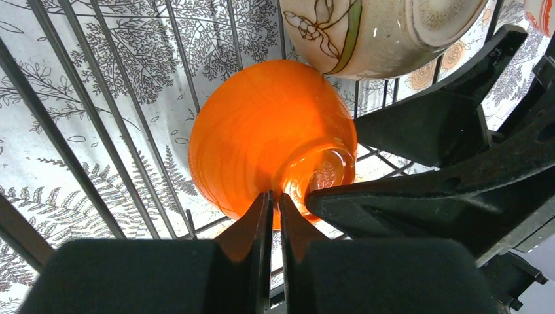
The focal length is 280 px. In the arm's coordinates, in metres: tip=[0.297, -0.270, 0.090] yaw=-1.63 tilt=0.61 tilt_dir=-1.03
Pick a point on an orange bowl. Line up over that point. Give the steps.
Orange bowl: at (272, 143)
Going straight down, the gripper lands at: (273, 193)
Gap right in the image ≈ 0.007 m
Gap up in the image ≈ 0.023 m
Image right, in the arm's axes = (cos(yaw), sin(yaw)) = (cos(-1.63), sin(-1.63)) = (-0.059, -0.998)
Image up, in the arm's axes = (-sin(yaw), cos(yaw)) = (0.998, -0.059)
Move = gap right × image right + gap up × image up = 0.007 × (-0.059, -0.998) + 0.023 × (0.998, -0.059) = (0.023, -0.008) m
Target = tip + move = (0.297, -0.270) + (0.023, -0.008) = (0.320, -0.278) m
Length of the move = √(0.023² + (-0.008)²) = 0.024 m
Lined up to begin with (within 0.02 m)? 0.024 ≥ 0.02, so no
